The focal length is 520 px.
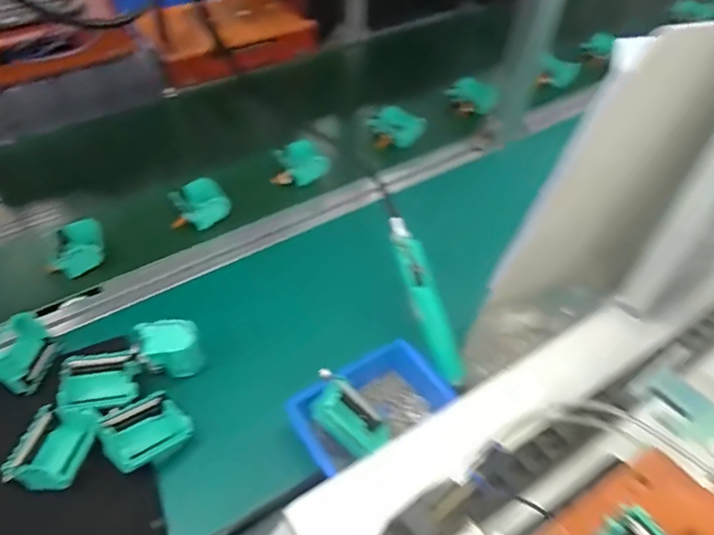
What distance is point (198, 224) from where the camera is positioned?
72.3cm

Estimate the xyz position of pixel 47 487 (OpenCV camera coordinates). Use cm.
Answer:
(-28.5, 20.2, 45.5)

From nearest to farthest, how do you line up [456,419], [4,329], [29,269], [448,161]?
[456,419] < [4,329] < [29,269] < [448,161]

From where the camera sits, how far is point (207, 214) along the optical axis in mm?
730

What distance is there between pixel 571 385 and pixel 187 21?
970mm

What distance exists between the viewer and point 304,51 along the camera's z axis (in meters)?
1.134

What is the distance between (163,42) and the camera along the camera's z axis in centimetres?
100.4

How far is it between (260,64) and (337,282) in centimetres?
63.3

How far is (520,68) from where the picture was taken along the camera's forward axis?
0.854 meters

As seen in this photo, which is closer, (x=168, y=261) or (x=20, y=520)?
(x=20, y=520)

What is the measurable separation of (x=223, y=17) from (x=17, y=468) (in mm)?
944

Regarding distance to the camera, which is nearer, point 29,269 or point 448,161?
point 29,269

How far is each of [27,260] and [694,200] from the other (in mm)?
746

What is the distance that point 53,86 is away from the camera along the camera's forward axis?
858mm

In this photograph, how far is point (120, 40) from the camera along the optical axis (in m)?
0.874

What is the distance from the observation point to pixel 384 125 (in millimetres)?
900

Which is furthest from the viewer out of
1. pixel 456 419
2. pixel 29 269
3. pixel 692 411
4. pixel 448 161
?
pixel 448 161

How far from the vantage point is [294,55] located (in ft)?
3.693

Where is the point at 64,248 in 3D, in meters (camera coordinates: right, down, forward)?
(-0.390, -0.025, 0.661)

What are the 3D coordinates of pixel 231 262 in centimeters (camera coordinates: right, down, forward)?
(-17.1, -0.7, 69.1)

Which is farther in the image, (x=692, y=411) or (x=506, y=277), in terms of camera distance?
(x=506, y=277)

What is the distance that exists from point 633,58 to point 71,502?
1.894ft

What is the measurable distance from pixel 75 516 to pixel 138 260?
334 mm
